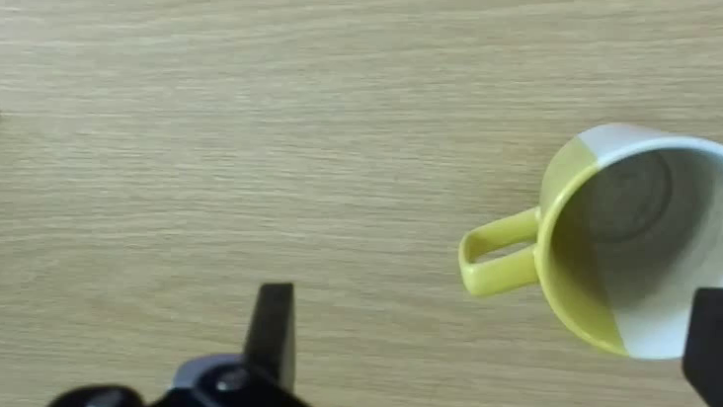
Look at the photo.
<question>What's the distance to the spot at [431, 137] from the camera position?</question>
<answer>It's about 15.7 inches away.</answer>
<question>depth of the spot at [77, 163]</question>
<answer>Approximately 16.7 inches.</answer>
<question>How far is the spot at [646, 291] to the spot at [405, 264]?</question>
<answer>roughly 5.3 inches</answer>
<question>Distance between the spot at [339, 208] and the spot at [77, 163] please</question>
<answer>It's about 6.1 inches.</answer>
